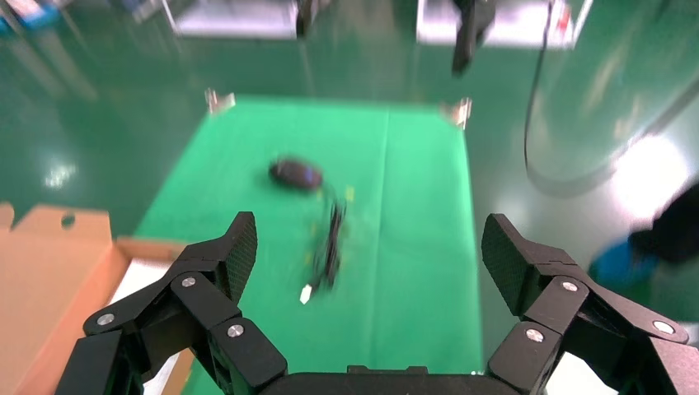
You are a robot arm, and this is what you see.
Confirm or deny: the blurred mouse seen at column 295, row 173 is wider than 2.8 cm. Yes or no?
yes
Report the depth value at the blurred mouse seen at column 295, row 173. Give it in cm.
About 62.2 cm from the camera.
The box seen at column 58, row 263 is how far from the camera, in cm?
Depth: 50.1 cm.
